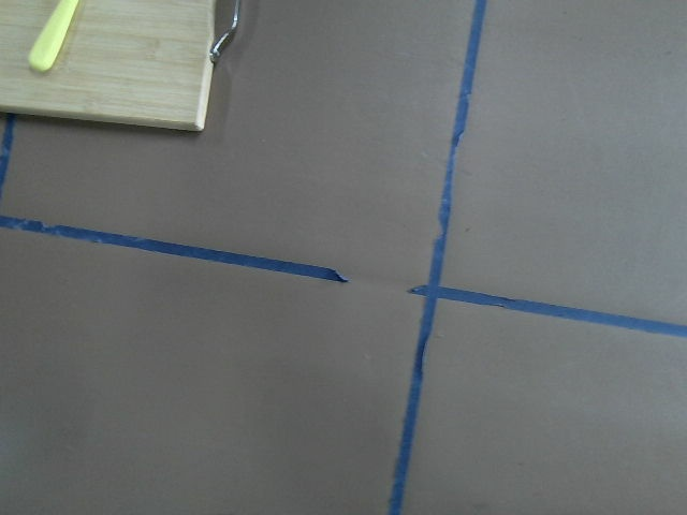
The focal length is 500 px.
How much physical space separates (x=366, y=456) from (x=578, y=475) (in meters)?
0.179

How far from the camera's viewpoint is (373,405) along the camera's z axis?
42.4 cm

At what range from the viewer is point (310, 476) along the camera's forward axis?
0.420 meters

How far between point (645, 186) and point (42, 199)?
532 mm

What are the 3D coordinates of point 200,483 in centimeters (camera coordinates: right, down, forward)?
(-12.3, 19.3, 42.1)

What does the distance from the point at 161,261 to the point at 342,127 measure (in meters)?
0.199

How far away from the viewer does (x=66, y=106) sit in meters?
0.430

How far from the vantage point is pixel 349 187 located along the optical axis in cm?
43.8

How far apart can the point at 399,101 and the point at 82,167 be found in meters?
0.289

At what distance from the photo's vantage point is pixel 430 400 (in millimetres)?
424

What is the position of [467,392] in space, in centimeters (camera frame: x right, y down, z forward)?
(10.5, 11.7, 42.4)

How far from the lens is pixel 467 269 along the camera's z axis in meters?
0.431

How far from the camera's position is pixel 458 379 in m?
0.425

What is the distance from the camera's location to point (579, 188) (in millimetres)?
435

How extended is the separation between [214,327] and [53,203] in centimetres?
18.2

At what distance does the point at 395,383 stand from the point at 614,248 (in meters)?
0.224

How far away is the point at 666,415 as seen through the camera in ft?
1.380

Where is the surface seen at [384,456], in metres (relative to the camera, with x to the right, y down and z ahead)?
(0.034, 0.170, 0.421)
